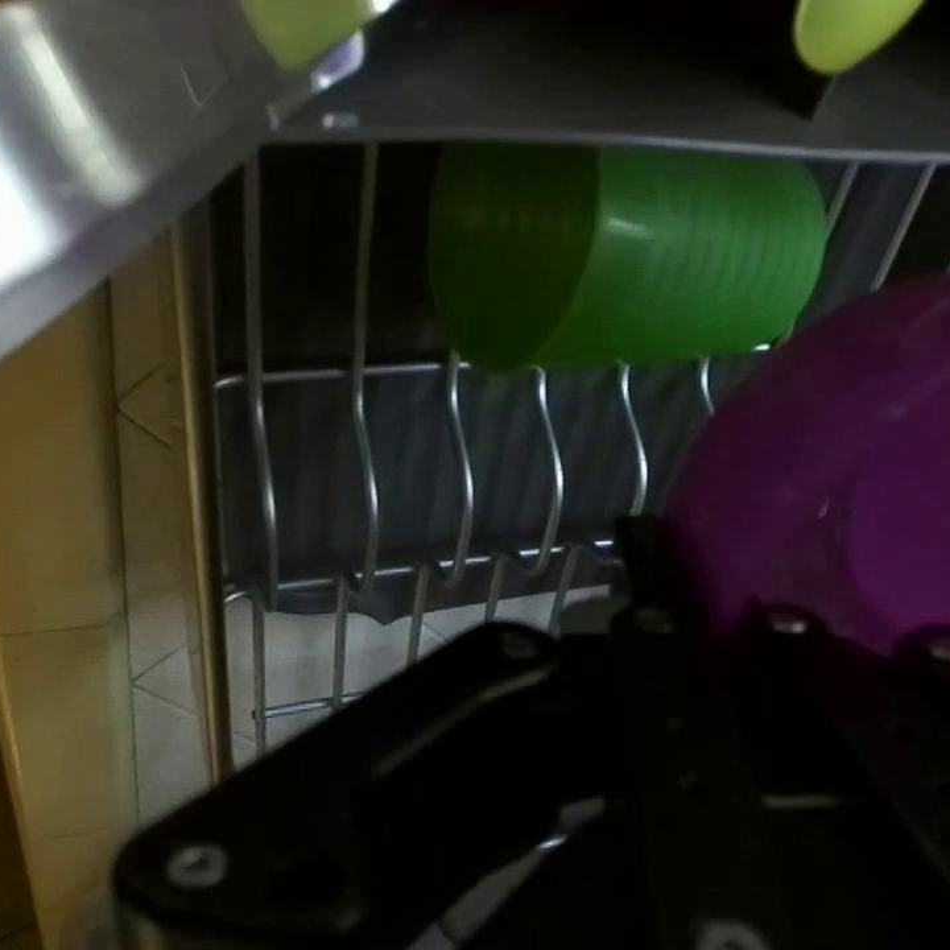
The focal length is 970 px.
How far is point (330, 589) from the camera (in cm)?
35.8
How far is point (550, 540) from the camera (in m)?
0.369
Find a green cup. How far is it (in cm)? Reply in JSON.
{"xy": [631, 255], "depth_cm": 20.8}
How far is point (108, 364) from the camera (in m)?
0.322
